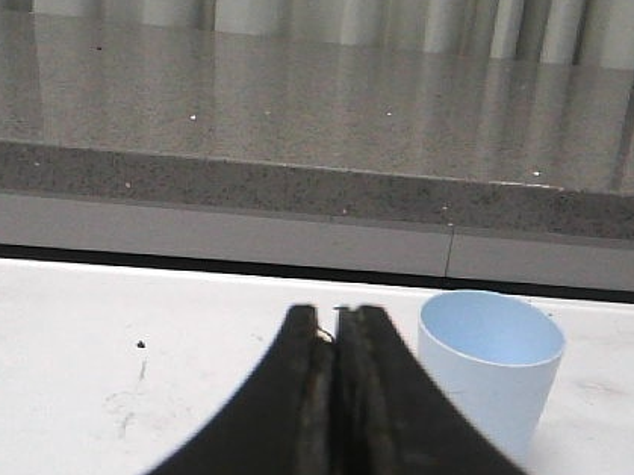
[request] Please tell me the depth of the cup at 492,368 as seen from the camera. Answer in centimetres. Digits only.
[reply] 35.8
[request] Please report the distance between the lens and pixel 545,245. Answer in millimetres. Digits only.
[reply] 592
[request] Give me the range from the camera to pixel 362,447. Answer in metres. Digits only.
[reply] 0.092
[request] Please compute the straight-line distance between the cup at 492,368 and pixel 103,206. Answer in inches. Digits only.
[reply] 13.8
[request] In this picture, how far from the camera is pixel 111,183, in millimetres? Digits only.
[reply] 576
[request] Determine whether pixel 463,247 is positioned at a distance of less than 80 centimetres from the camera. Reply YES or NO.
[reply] YES.
